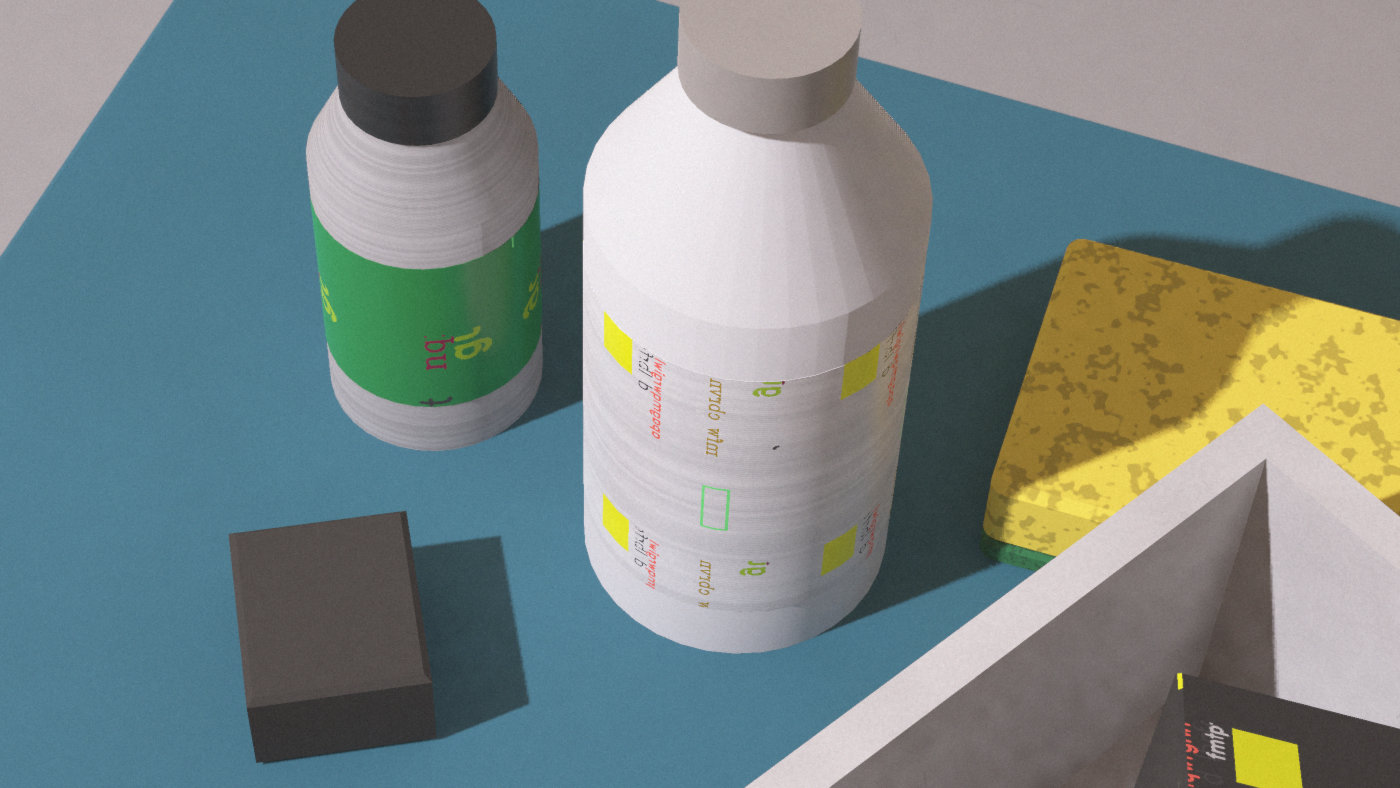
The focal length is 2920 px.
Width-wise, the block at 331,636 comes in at 1.3 in.
